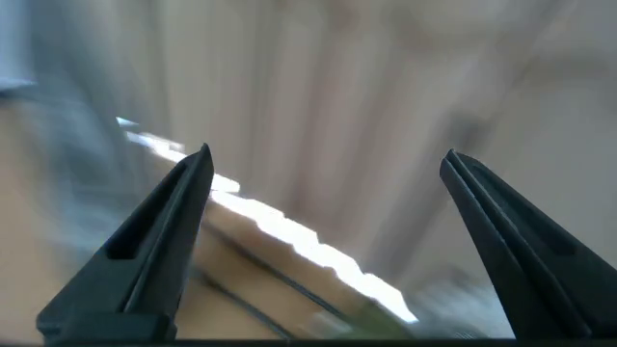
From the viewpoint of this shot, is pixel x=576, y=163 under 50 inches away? yes
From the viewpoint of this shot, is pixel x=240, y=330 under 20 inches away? no
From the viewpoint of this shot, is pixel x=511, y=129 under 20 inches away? no
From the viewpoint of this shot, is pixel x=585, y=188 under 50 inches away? yes
